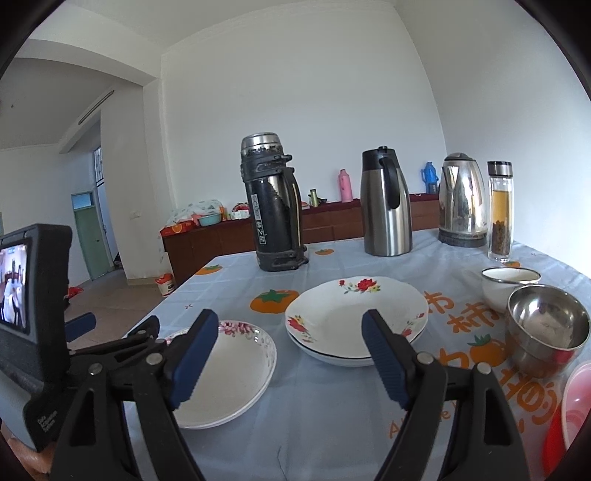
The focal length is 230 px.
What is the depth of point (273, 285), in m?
0.467
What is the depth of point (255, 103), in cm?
228.8
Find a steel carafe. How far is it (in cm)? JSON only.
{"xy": [384, 207], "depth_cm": 48.6}
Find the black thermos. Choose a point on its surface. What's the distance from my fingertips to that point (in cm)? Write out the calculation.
Where the fingertips would meet: at (290, 315), depth ~ 12.9 cm
Black thermos: at (273, 207), depth ~ 50.8 cm
Ahead = object depth - fingertip depth = 50.8 - 12.9 = 37.9 cm
Right of the fingertips ~ -3.5 cm
Down from the fingertips ~ -13.9 cm
Total distance = sqrt(ahead**2 + right**2 + down**2) = sqrt(37.9**2 + (-3.5)**2 + (-13.9)**2) = 40.5 cm
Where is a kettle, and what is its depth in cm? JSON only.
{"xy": [462, 204], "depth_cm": 45.5}
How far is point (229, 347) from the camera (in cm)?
27.4
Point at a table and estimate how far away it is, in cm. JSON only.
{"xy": [318, 407], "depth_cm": 17.0}
